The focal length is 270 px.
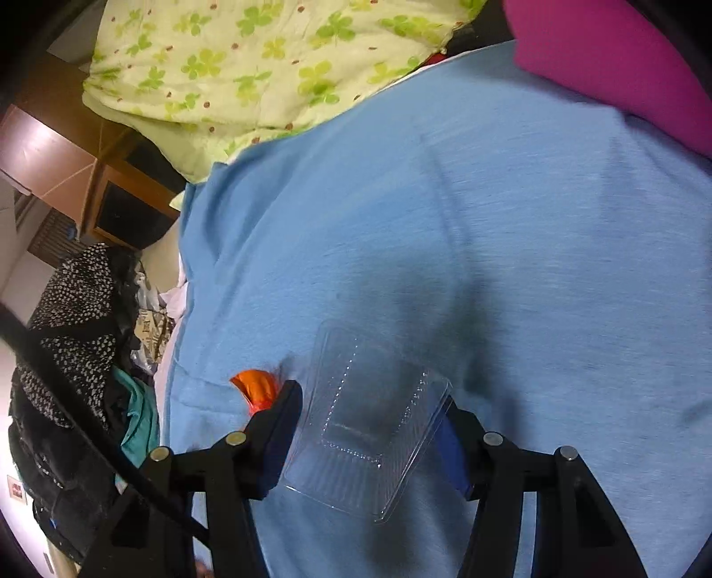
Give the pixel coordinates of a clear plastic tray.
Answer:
(365, 426)

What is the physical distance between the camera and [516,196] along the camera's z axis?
0.151 meters

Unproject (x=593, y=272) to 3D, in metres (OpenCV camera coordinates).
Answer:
(0.128, -0.022, 0.109)

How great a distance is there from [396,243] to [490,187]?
8.4 centimetres

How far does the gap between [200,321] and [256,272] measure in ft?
0.526

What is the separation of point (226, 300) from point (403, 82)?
0.466m

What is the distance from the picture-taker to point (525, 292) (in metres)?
0.130

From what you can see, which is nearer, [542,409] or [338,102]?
[542,409]

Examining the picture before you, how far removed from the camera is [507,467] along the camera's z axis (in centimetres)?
6.0

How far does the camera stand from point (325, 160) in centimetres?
34.7

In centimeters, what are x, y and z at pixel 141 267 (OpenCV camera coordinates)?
(-70.8, -14.7, 66.1)

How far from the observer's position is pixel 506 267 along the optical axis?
14.2cm

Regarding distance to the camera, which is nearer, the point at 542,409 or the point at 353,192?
the point at 542,409

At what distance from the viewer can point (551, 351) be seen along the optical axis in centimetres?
11.3

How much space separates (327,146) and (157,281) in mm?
613

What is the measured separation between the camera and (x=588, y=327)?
105mm

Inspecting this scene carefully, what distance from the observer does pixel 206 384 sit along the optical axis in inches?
12.30

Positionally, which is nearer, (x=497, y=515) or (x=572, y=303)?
(x=497, y=515)
